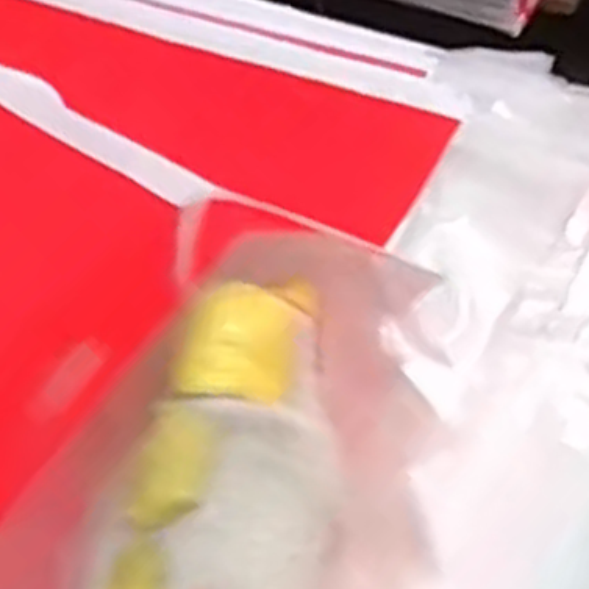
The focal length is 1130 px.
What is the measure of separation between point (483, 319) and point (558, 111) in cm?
15.7

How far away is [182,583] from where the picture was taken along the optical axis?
0.863 feet

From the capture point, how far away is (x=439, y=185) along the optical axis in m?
0.55

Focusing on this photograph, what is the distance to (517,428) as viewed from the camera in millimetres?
452

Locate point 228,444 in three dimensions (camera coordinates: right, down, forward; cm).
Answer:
(-1.6, 3.5, 27.1)

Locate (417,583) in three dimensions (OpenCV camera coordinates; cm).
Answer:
(4.3, 10.1, 41.0)

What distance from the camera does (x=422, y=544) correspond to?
1.378 feet

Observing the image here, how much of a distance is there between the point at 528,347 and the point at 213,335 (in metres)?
0.23

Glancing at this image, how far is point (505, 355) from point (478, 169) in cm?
11.6

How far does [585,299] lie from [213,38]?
0.869 ft

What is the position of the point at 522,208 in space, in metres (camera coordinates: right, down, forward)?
(0.109, -0.041, 0.541)

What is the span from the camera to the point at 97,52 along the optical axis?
0.63 meters

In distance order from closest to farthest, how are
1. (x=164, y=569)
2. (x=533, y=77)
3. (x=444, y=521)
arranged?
(x=164, y=569), (x=444, y=521), (x=533, y=77)

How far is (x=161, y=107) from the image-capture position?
594mm

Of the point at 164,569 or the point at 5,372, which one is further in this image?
the point at 5,372

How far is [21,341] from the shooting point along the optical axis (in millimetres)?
445

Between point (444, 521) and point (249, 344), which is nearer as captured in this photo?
point (249, 344)

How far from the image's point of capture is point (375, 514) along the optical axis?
426mm

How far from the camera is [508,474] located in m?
0.44

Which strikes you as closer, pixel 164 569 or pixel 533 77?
pixel 164 569

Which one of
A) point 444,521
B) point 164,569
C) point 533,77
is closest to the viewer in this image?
point 164,569

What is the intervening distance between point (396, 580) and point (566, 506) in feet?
0.23

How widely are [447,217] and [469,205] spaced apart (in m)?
0.02
